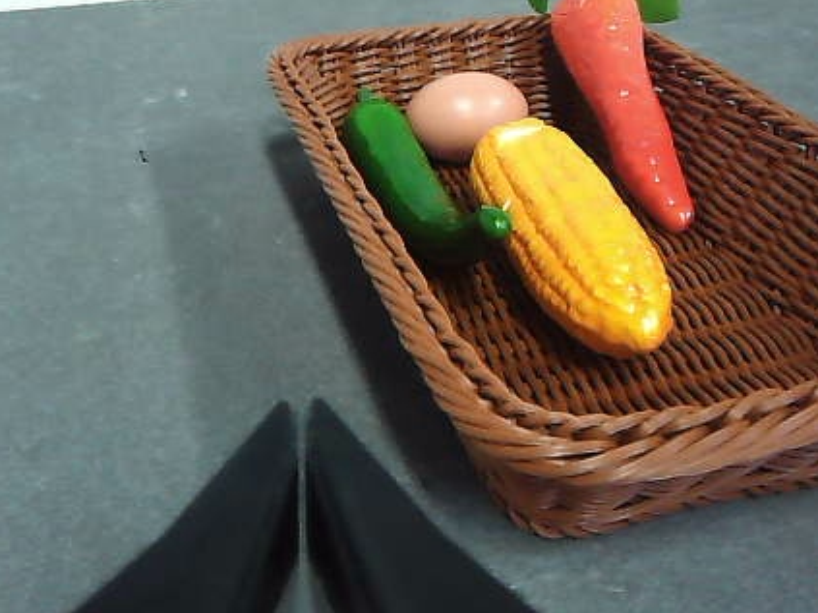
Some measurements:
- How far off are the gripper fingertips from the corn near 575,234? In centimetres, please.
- The corn near 575,234 is located 19.7 cm from the end effector's fingertips.
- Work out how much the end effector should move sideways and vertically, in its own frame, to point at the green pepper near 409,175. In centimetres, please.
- In the end effector's frame, pointing the fingers straight at the green pepper near 409,175 calls for a shift of 4.4 cm to the right and 4.3 cm down.
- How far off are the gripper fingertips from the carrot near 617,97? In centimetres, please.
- The carrot near 617,97 is located 32.5 cm from the end effector's fingertips.
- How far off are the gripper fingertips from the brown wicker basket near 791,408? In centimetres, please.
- The brown wicker basket near 791,408 is located 14.9 cm from the end effector's fingertips.
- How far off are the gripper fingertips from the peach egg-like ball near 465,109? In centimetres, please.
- The peach egg-like ball near 465,109 is located 31.0 cm from the end effector's fingertips.
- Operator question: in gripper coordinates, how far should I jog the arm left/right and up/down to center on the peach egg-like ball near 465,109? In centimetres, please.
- The alignment correction needed for the peach egg-like ball near 465,109 in the tool frame is 7.5 cm to the right and 2.7 cm down.
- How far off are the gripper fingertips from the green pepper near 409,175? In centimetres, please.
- The green pepper near 409,175 is located 25.6 cm from the end effector's fingertips.
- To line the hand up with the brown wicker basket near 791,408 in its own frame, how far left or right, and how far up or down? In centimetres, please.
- The alignment correction needed for the brown wicker basket near 791,408 in the gripper's own frame is 11.7 cm to the right and 4.8 cm down.
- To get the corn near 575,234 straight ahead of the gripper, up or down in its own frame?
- In the gripper frame, the vertical direction toward the corn near 575,234 is down.
